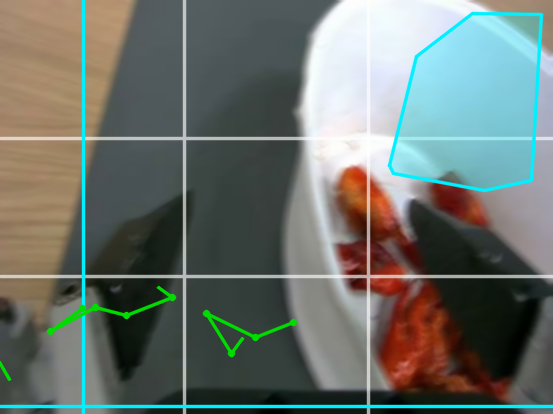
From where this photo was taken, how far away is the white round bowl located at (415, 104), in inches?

Somewhere near 8.8 inches.

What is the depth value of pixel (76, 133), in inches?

Its depth is about 7.6 inches.

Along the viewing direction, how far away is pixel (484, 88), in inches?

It's about 8.3 inches away.

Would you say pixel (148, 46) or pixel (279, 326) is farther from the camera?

I think pixel (148, 46).

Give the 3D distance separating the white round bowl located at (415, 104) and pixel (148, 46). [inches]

approx 8.9 inches

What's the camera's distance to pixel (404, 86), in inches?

About 8.5 inches from the camera.

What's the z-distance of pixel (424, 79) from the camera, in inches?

8.5 inches, roughly.

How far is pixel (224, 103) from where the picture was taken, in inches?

That's 9.3 inches.

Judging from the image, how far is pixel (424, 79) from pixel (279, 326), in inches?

That's roughly 7.0 inches.

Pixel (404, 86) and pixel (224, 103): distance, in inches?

Close to 5.7 inches.

